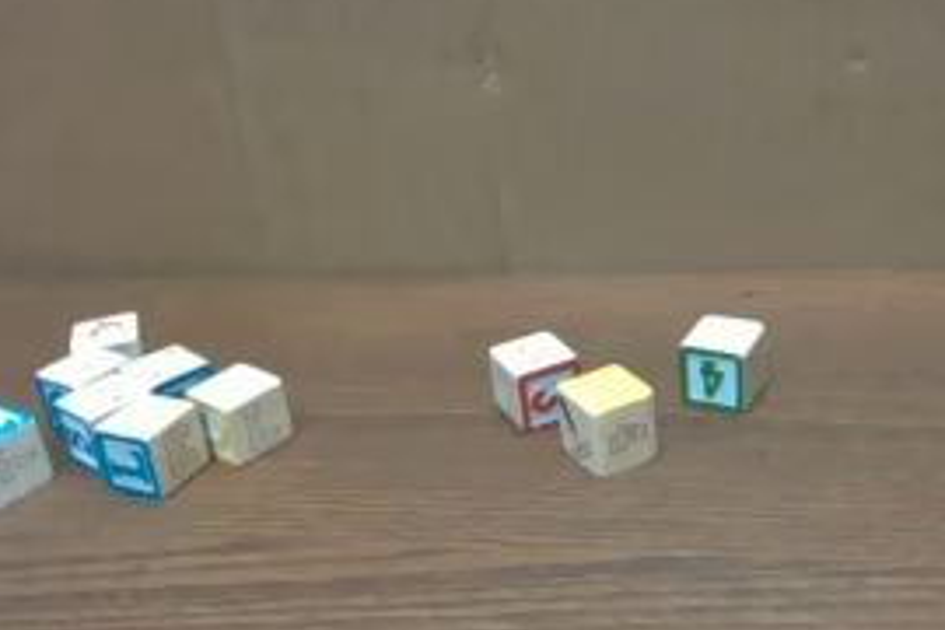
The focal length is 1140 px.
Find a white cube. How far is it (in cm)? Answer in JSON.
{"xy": [530, 362], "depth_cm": 49.0}
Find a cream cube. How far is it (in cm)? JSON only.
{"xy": [607, 428], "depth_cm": 45.1}
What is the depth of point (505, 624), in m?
0.38
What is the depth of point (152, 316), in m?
0.63
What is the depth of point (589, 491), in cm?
44.8
